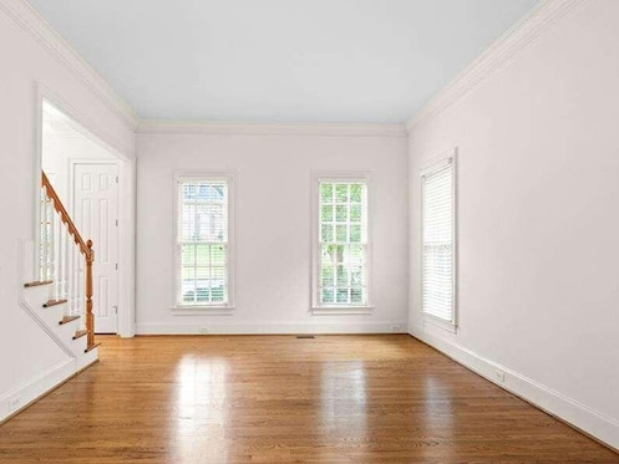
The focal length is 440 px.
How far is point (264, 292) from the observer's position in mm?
6276

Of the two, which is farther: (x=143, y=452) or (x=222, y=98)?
(x=222, y=98)

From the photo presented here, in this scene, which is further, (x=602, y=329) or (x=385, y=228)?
(x=385, y=228)

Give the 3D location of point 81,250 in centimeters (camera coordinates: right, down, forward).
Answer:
(-252, 21, 471)

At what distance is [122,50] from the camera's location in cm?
395

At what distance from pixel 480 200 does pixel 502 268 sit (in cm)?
75

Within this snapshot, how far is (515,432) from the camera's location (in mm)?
2996

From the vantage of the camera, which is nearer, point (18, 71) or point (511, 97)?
point (18, 71)

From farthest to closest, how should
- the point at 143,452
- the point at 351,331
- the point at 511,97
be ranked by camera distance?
the point at 351,331 > the point at 511,97 > the point at 143,452

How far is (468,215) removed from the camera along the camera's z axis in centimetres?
473

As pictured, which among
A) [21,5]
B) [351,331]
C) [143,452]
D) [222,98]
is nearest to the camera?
[143,452]

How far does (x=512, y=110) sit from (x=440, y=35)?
2.93 feet

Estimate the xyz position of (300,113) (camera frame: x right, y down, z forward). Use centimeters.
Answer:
(-13, -157, 592)

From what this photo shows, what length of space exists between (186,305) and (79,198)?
2.16 metres

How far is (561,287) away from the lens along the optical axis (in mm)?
3302

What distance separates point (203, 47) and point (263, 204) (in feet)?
8.81

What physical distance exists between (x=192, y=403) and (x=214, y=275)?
9.78 feet

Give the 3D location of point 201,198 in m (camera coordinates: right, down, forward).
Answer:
(-1.56, -0.48, 6.25)

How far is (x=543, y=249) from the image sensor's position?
350 centimetres

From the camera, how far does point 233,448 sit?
2.62 metres

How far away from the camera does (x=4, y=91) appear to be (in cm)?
306

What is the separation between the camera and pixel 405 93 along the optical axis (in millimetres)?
5301

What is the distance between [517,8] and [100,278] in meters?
5.70
